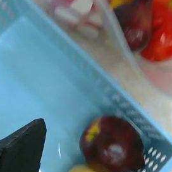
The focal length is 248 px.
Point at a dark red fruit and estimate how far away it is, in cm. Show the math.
Position in the image: (111, 144)
Edge pixels: (80, 145), (143, 145)
Span in the image = 143 - 80 = 63 px
True span ≈ 8.2 cm
Distance from the camera = focal length × true span / span in the image = 248 × 8.2 / 63 = 32.3 cm
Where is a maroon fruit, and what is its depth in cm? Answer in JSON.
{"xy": [137, 17], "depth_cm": 24.0}
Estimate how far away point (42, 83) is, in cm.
36.0
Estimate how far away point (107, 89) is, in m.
0.32
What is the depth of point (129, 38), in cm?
24.6
